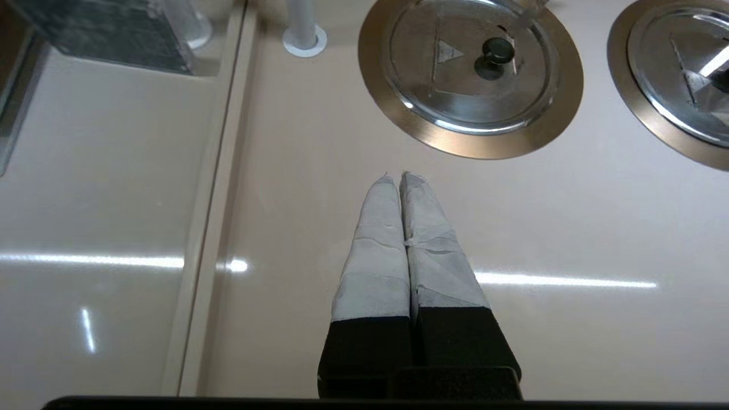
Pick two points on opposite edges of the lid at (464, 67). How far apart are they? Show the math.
Physical span ≈ 23.6 cm
Edge pixels: (383, 67), (559, 67)
Apparent span = 559 - 383 = 176 px
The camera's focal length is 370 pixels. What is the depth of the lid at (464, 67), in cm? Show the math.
Depth = focal length · physical span / apparent span = 370 · 23.6 / 176 = 49.6 cm
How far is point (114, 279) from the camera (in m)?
0.361
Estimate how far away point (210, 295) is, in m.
0.347
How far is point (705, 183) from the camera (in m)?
0.459
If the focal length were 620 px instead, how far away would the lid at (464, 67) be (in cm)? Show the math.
Depth = focal length · physical span / apparent span = 620 · 23.6 / 176 = 83.1 cm
